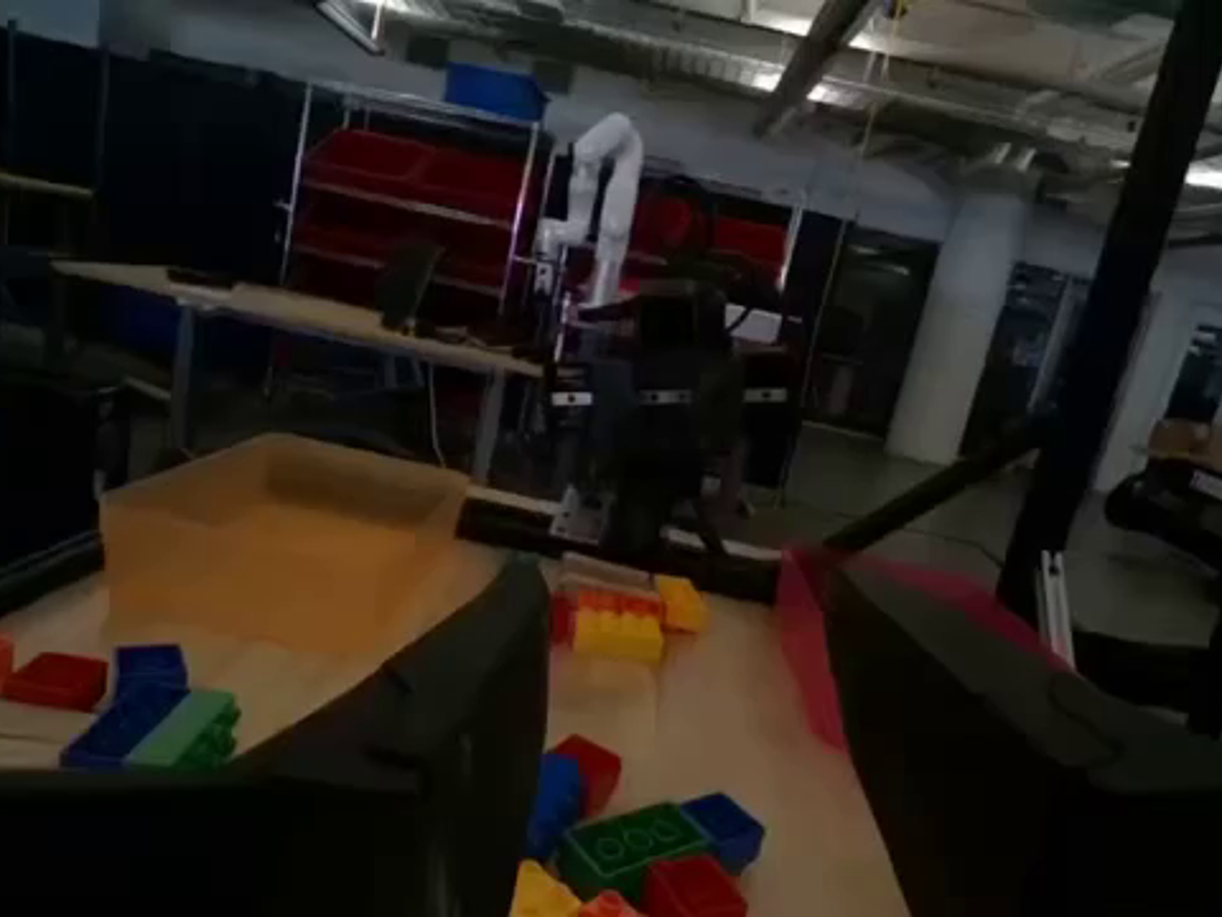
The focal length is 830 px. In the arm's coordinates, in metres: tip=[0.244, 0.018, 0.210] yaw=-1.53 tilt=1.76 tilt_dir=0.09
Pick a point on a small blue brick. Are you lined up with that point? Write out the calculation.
Small blue brick: pixel (734, 831)
Spot straight below the gripper: below the image
Offset right in the image ≈ 0.081 m
Offset up in the image ≈ 0.254 m
Image right, in the arm's axes = (cos(yaw), sin(yaw)) = (cos(-1.53), sin(-1.53)) = (0.041, -0.999)
Image up, in the arm's axes = (-sin(yaw), cos(yaw)) = (0.999, 0.041)
Move = offset right · image right + offset up · image up = 0.081 · (0.041, -0.999) + 0.254 · (0.999, 0.041) = (0.257, -0.071) m
Target = tip + move = (0.244, 0.018) + (0.257, -0.071) = (0.501, -0.053) m
Length of the move = √(0.257² + (-0.071)²) = 0.267 m
Lined up (within 0.02 m)? 0.267 ≥ 0.02, so no
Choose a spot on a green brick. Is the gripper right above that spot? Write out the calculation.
Green brick: pixel (609, 849)
Spot straight below the gripper: below the image
Offset right in the image ≈ 0.022 m
Offset up in the image ≈ 0.226 m
Image right, in the arm's axes = (cos(yaw), sin(yaw)) = (cos(-1.53), sin(-1.53)) = (0.041, -0.999)
Image up, in the arm's axes = (-sin(yaw), cos(yaw)) = (0.999, 0.041)
Move = offset right · image right + offset up · image up = 0.022 · (0.041, -0.999) + 0.226 · (0.999, 0.041) = (0.227, -0.013) m
Target = tip + move = (0.244, 0.018) + (0.227, -0.013) = (0.471, 0.005) m
Length of the move = √(0.227² + (-0.013)²) = 0.227 m
Lined up (within 0.02 m)? 0.227 ≥ 0.02, so no
